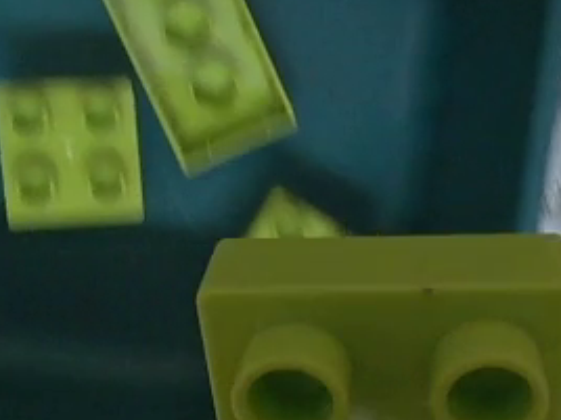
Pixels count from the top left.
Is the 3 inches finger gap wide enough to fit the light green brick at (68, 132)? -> Yes
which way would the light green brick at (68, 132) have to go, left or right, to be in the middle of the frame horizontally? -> Right
